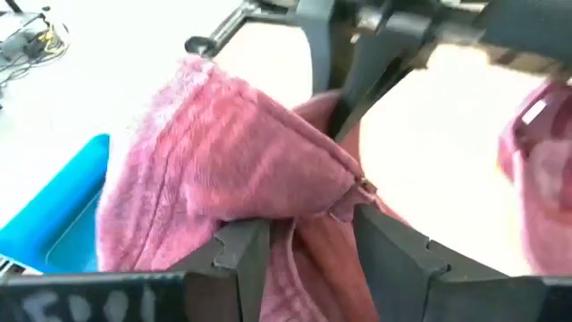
(1) Say the depth of the surface at [43, 80].
Solution: 2168 millimetres.
(2) Work out how far the surface at [519, 92] is from the camera's viewpoint.
Solution: 465 millimetres.
(3) the depth at the surface at [369, 144]?
Solution: 435 millimetres.
(4) Please report the distance between the lens and the surface at [88, 35].
Solution: 2521 millimetres.
